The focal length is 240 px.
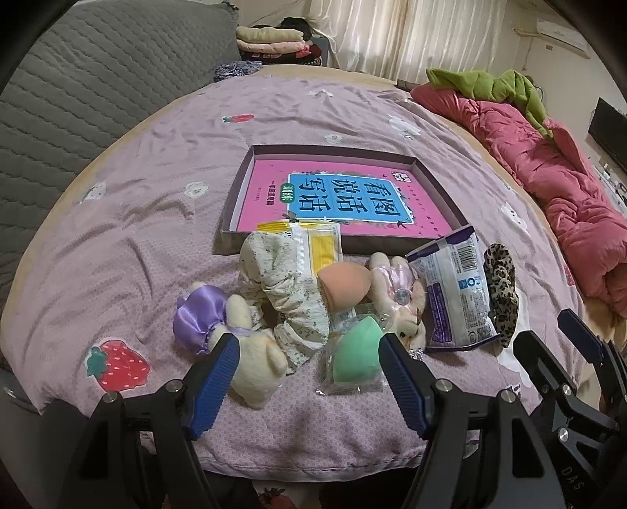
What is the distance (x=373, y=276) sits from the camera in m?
0.215

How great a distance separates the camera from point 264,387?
15.5cm

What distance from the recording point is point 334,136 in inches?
17.34

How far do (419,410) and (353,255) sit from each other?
196 millimetres

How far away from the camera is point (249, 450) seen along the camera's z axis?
15.4 cm

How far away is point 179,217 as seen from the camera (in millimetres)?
281

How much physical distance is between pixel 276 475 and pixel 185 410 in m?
0.163

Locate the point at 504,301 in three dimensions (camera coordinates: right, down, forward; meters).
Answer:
(0.198, 0.028, 0.187)

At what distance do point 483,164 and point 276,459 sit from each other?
778 mm

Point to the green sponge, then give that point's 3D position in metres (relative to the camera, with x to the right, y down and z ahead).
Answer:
[357, 352], at (0.033, 0.057, 0.166)

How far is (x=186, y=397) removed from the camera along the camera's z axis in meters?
0.067

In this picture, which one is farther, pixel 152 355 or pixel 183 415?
pixel 152 355

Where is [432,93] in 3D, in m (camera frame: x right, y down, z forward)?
(0.549, -0.818, 0.754)

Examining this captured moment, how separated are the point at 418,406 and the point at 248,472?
178 millimetres

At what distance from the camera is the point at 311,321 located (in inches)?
7.03

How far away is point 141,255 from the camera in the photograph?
219 millimetres

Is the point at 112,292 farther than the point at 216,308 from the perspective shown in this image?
Yes
